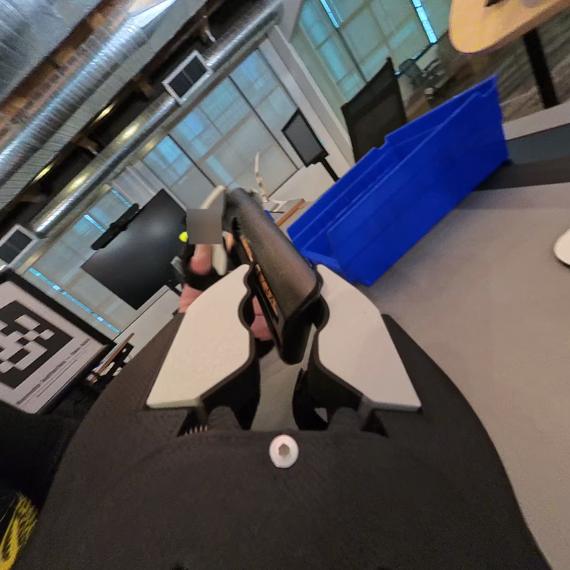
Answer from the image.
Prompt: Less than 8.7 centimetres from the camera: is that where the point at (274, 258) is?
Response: No

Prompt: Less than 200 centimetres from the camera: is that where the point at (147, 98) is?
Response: No

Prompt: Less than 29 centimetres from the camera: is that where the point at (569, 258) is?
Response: Yes

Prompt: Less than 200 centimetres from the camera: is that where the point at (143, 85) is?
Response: No

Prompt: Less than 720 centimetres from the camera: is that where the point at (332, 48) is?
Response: Yes

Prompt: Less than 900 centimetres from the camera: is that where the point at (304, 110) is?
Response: Yes

